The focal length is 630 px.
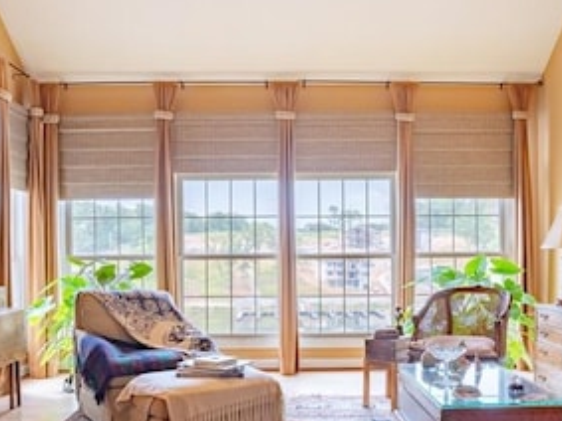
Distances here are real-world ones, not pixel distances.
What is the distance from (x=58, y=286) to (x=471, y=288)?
374 cm

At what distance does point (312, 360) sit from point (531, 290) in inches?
87.0

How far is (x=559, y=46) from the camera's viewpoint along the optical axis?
18.9 feet

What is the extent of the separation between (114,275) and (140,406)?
232cm

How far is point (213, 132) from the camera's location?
6.14m

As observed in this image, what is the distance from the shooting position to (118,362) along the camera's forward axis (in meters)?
3.82

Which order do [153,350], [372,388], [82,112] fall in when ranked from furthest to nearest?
[82,112], [372,388], [153,350]

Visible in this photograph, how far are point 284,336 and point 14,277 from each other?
8.26ft

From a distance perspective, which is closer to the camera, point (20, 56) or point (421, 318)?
point (421, 318)

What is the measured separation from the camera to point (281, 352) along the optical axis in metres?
5.93

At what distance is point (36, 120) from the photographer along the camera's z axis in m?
6.06

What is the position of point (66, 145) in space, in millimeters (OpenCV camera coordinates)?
(-2047, -603, 6180)

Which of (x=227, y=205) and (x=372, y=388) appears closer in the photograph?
(x=372, y=388)

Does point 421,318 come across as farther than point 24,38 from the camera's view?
No

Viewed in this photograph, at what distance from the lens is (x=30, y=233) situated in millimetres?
5924

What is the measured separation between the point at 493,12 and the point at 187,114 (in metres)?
2.90

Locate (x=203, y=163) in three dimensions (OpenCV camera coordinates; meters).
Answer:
(-0.74, -0.43, 6.14)

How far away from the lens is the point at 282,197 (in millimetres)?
6042

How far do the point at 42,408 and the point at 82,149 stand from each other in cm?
252

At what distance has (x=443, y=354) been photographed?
3.08m

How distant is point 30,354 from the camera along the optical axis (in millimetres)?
5821

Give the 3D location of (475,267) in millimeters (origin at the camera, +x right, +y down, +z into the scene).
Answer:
(1778, 523, 5721)

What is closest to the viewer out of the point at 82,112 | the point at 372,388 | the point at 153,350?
the point at 153,350
